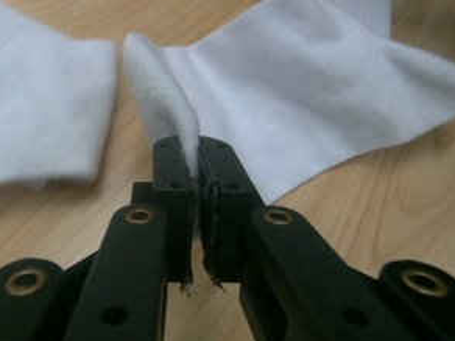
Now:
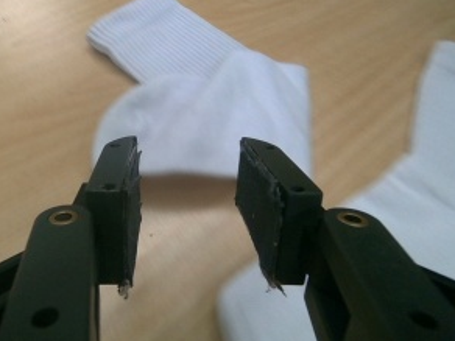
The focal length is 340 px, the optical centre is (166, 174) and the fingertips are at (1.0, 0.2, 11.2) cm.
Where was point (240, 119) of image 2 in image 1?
[7, 114]
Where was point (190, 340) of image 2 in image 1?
out of view
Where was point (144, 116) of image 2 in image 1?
out of view
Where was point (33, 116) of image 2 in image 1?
out of view
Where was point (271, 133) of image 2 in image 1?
[45, 124]
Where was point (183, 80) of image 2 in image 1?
out of view
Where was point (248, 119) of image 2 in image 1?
[18, 113]
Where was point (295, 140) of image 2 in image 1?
[73, 128]
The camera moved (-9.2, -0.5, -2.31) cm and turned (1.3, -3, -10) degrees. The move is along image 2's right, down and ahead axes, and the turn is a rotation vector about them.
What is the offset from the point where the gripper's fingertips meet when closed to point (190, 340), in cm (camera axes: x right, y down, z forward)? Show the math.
Match in image 1: out of view, so can't triangulate
Depth by eye ≈ 14.2 cm
Right of the camera = (x − centre x) × depth / focal length = (190 − 166) × 14.2 / 340 = 1.0 cm
Down from the camera = (y − centre y) × depth / focal length = (340 − 174) × 14.2 / 340 = 6.9 cm
From the fingertips = (right, down, depth) − fingertips = (1.0, 6.9, 14.2) − (1.0, 0.2, 11.2) = (0.0, 6.7, 3.0) cm
Is that point where the fingertips would close? no
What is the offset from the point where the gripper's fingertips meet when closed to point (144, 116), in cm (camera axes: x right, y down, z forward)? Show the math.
Match in image 1: out of view, so can't triangulate
Depth by eye ≈ 18.4 cm
Right of the camera = (x − centre x) × depth / focal length = (144 − 166) × 18.4 / 340 = -1.2 cm
Down from the camera = (y − centre y) × depth / focal length = (116 − 174) × 18.4 / 340 = -3.1 cm
From the fingertips = (right, down, depth) − fingertips = (-1.2, -3.1, 18.4) − (1.0, 0.2, 11.2) = (-2.2, -3.3, 7.2) cm
Is that point where the fingertips would close? no
